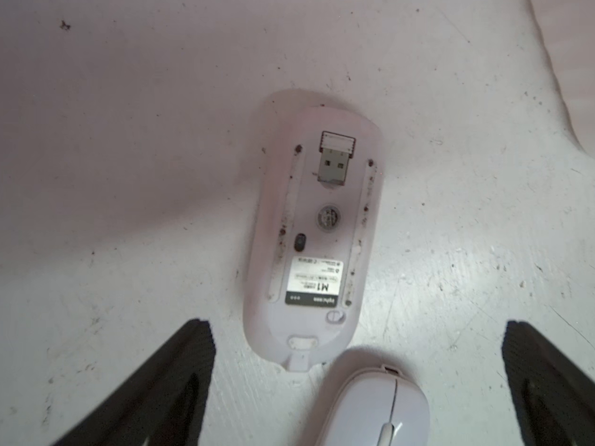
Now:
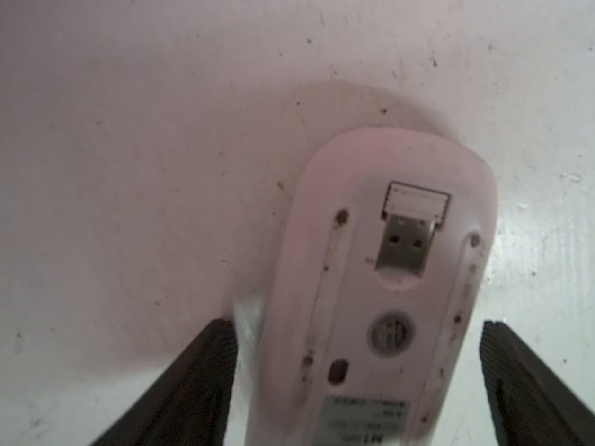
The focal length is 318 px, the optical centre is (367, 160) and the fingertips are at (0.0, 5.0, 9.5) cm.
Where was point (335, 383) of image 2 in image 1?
[298, 249]
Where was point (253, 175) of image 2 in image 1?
[247, 144]
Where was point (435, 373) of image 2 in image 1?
[356, 242]
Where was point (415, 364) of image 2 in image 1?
[344, 236]
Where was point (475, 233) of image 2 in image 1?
[371, 159]
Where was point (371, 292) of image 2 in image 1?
[316, 192]
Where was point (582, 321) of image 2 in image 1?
[459, 236]
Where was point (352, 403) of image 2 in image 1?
[309, 262]
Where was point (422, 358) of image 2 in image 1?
[348, 233]
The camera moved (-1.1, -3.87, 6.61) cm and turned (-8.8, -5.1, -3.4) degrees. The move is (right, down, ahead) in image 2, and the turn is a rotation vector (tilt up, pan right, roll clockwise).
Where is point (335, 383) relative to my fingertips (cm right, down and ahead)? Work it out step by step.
Same point in image 1: (298, 249)
Lens distortion: small
With the camera's turn undone = (298, 249) rotated by (8.8, 5.1, 3.4) degrees = (325, 194)
Parallax in y = 194 - 383 = -189 px
Pixels from centre = 194 - 160 = 34 px
Depth = (focal length · move down - pixels from centre · move ahead) / parallax = (318 · (-3.87) - 34 · 6.61) / (-189) = (-1230.66 - 224.74) / (-189) = -1455.4 / (-189) = 7.7 cm
Right of the camera ≈ -0.8 cm
Down from the camera ≈ 5.1 cm
From the fingertips = (right, down, depth) - fingertips = (-0.8, 5.1, 7.7) - (0.0, 5.0, 9.5) = (-0.8, 0.1, -1.8) cm
Between the fingers? yes
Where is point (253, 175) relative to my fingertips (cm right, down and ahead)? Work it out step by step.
Same point in image 1: (247, 144)
Lens distortion: small
With the camera's turn undone = (247, 144) rotated by (8.8, 5.1, 3.4) degrees = (279, 89)
Parallax in y = 89 - 175 = -86 px
Pixels from centre = 89 - 160 = -71 px
Depth = (focal length · move down - pixels from centre · move ahead) / parallax = (318 · (-3.87) - (-71) · 6.61) / (-86) = (-1230.66 - (-469.31)) / (-86) = -761.35 / (-86) = 8.9 cm
Right of the camera = (x - centre x) · depth / focal length = (253 - 367) · 8.9 / 318 = -3.2 cm
Down from the camera = (y - centre y) · depth / focal length = (175 - 160) · 8.9 / 318 = 0.4 cm
From the fingertips = (right, down, depth) - fingertips = (-3.2, 0.4, 8.9) - (0.0, 5.0, 9.5) = (-3.2, -4.6, -0.6) cm
Between the fingers? no
